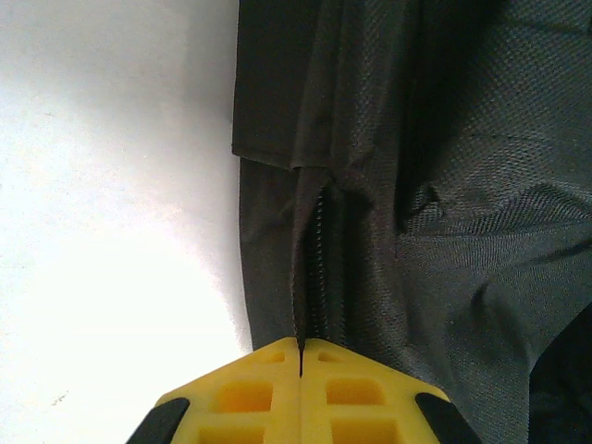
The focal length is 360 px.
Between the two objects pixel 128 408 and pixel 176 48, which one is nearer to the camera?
pixel 176 48

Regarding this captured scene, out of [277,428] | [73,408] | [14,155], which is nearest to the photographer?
[277,428]

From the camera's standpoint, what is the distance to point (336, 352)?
8.1cm

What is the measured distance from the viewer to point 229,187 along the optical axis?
0.625ft

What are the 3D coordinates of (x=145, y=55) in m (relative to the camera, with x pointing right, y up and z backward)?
(-0.067, 0.073, -0.160)

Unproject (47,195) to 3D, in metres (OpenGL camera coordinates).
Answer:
(-0.109, 0.011, -0.158)

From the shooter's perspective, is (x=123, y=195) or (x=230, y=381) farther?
(x=123, y=195)

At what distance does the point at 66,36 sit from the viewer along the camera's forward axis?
0.147 metres

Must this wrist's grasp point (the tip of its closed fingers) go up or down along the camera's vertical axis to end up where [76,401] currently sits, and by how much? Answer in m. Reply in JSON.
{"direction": "down", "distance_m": 0.059}

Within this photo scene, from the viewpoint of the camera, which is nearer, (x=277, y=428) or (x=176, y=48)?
(x=277, y=428)

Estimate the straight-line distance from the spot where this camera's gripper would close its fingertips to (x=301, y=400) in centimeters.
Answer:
3.1

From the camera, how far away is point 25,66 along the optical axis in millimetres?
144

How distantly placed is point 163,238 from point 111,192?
32 millimetres

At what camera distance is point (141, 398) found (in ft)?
0.657

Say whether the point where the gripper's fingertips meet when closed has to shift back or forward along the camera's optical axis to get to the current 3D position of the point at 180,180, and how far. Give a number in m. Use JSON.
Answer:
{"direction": "forward", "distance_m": 0.086}

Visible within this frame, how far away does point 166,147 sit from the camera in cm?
17.3

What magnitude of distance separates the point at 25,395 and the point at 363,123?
0.202 m

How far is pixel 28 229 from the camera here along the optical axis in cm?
15.8

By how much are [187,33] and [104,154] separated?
66 mm

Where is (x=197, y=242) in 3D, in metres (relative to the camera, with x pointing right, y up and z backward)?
(-0.052, -0.012, -0.191)

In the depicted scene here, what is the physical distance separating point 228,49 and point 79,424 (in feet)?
0.679

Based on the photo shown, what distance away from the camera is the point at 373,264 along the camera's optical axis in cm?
11.7

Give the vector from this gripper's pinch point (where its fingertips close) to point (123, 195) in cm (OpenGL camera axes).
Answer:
(-8.3, 4.6, -7.7)

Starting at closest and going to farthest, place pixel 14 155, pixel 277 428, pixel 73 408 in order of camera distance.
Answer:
pixel 277 428 < pixel 14 155 < pixel 73 408

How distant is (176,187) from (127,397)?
119mm

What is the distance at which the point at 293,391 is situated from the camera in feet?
0.216
